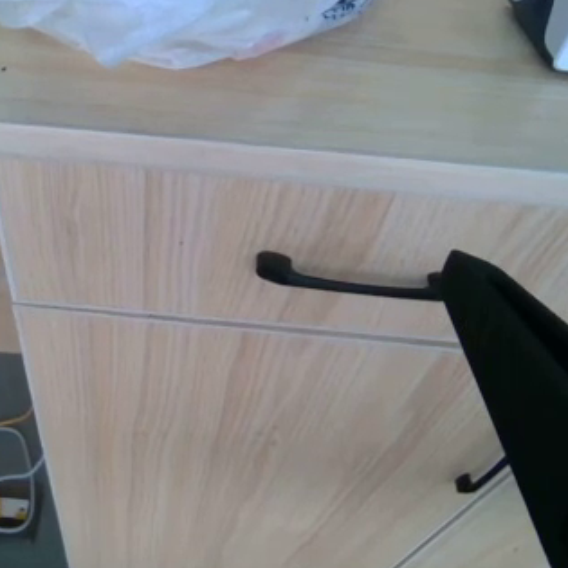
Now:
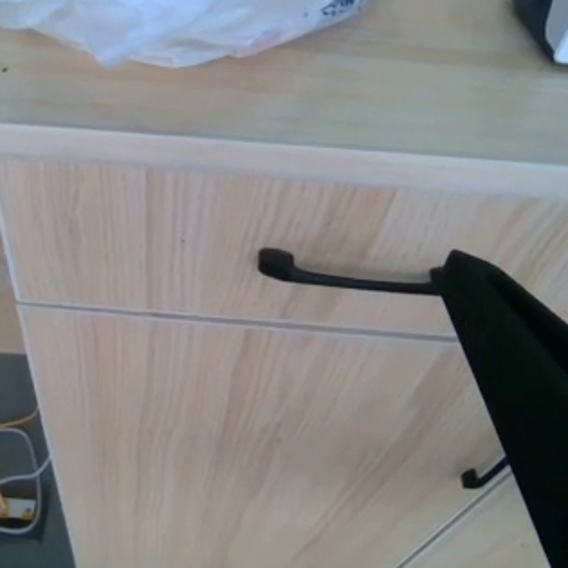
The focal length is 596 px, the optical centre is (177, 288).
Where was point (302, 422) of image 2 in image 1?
[297, 425]
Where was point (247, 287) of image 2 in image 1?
[245, 290]
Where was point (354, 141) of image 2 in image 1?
[354, 146]
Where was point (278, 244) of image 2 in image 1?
[276, 247]
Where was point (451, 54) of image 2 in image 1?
[451, 60]
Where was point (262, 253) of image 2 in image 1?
[260, 256]
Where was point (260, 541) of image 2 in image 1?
[254, 544]
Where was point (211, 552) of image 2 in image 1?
[205, 554]
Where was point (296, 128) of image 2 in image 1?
[296, 132]
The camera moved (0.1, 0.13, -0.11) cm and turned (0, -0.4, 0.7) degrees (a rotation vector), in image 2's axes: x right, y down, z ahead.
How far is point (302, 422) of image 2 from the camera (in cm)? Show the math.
In image 1: (297, 425)
Lens distortion: small
Corrected for the turn = (297, 425) rotated by (0, 0.4, -0.7) degrees = (303, 424)
Parallax in y = 424 - 422 = 2 px, too small to triangulate
Depth by eye ≈ 49.1 cm
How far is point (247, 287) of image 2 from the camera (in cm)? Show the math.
In image 1: (245, 290)
Lens distortion: small
Corrected for the turn = (245, 290) rotated by (0, 0.4, -0.7) degrees = (249, 289)
Parallax in x = 249 - 247 = 2 px, too small to triangulate
Depth by eye ≈ 38.0 cm
